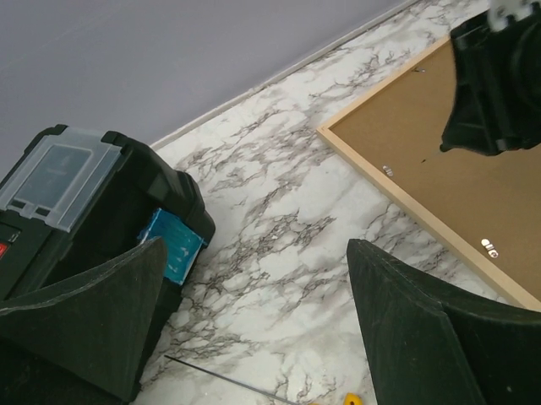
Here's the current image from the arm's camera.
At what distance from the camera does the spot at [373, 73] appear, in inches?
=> Estimated at 23 inches.
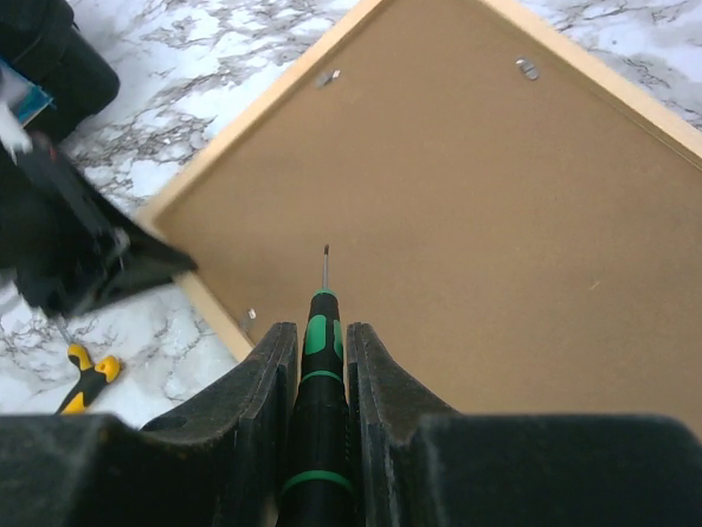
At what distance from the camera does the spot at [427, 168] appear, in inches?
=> Estimated at 15 inches.
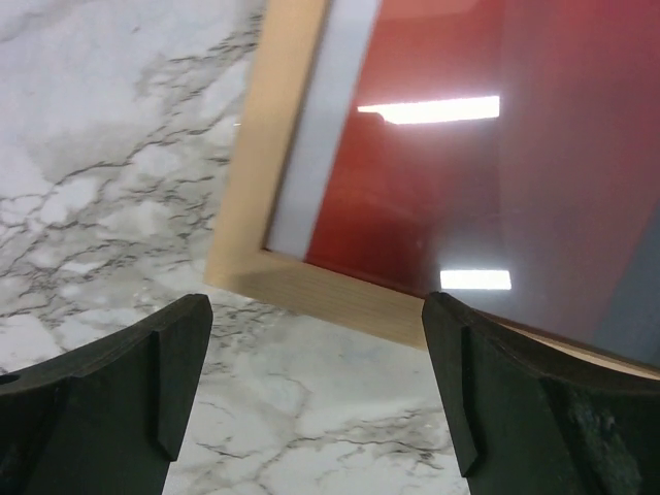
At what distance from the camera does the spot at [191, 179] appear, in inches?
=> Estimated at 7 inches.
